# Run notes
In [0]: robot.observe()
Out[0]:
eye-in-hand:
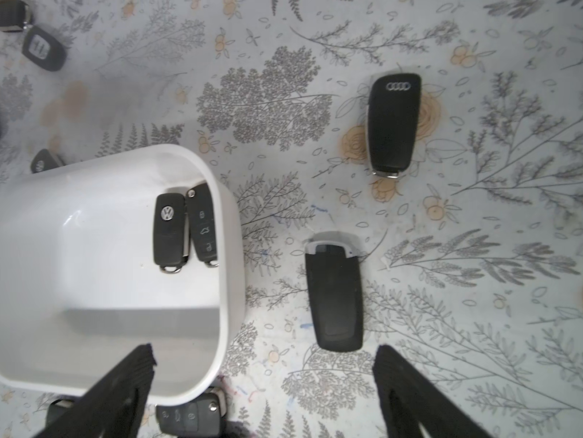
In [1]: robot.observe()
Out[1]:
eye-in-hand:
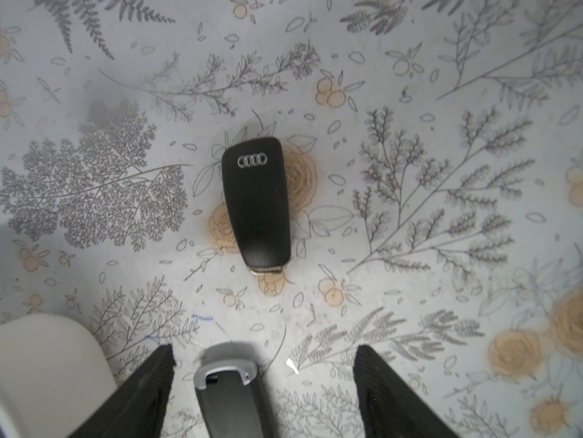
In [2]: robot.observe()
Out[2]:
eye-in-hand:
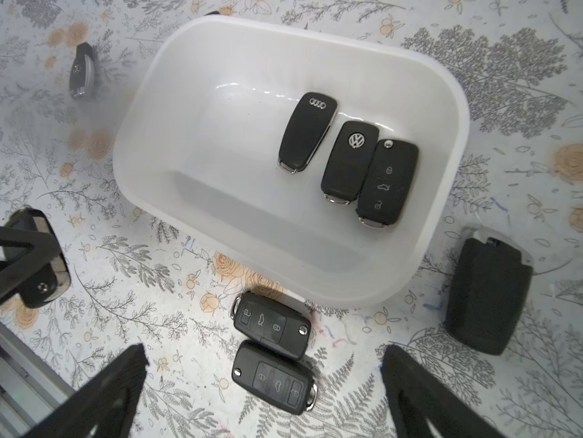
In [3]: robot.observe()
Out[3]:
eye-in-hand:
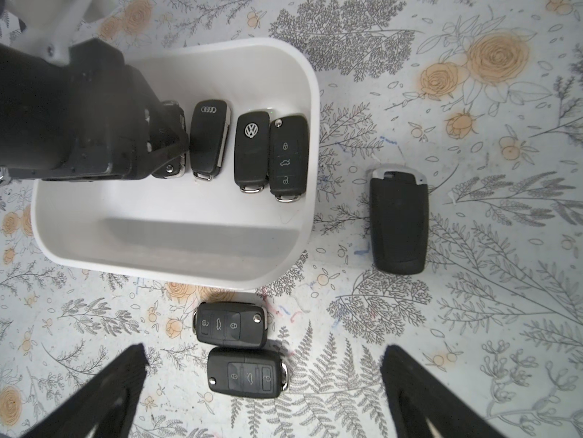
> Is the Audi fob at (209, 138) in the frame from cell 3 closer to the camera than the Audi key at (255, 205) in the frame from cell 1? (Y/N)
N.
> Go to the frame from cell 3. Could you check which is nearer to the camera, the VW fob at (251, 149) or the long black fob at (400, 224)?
The long black fob.
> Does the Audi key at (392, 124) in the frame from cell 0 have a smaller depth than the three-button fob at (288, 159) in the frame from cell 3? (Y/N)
Y.
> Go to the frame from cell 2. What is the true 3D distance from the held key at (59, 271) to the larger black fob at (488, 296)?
About 11.7 inches.
